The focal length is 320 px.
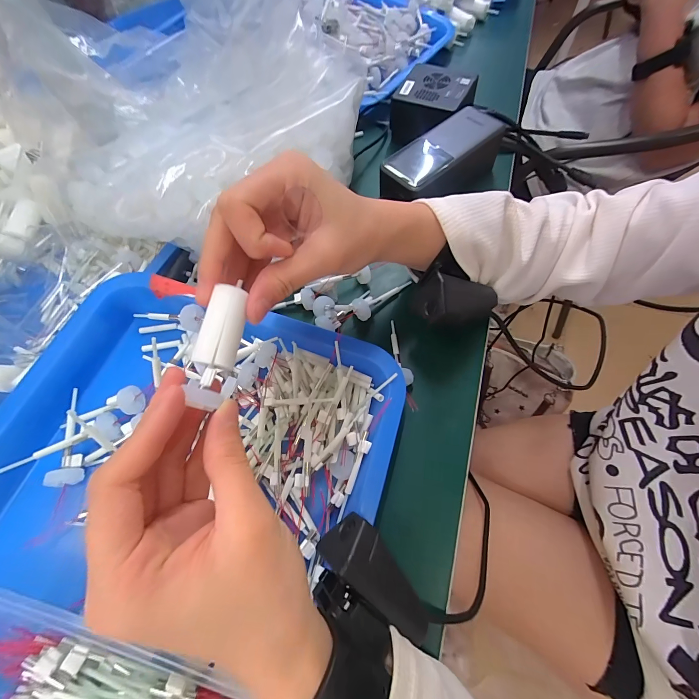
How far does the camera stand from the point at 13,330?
0.914 feet

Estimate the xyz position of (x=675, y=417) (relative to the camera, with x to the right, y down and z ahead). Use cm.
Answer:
(25.9, 5.4, 25.6)

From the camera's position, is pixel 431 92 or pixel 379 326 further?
pixel 431 92

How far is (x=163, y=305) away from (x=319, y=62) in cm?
26.7

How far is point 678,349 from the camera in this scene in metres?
0.237

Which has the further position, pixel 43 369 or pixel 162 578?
pixel 43 369

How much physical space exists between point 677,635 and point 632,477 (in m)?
0.109

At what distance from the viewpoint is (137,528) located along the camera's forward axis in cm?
11.8

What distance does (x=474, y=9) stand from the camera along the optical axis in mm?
482

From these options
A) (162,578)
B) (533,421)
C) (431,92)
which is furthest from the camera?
(533,421)

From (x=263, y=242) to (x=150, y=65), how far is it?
1.108 ft

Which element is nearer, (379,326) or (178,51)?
(379,326)

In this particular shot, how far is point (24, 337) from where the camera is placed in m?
0.281

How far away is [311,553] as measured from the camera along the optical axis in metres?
0.217

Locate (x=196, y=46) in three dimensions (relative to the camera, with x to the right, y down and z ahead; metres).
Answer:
(-0.160, -0.317, 0.336)

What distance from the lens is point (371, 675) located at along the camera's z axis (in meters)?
0.139

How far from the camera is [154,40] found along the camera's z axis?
1.076ft

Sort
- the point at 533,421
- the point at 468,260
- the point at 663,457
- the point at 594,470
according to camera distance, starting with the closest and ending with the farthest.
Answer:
the point at 468,260
the point at 663,457
the point at 594,470
the point at 533,421

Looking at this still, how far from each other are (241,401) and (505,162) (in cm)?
39.0

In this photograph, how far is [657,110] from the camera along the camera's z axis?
0.514 meters

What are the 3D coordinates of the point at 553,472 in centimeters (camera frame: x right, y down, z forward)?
(25.1, 15.0, 39.4)

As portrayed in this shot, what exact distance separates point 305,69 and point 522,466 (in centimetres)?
49.1

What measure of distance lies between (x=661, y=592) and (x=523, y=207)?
32.4 centimetres
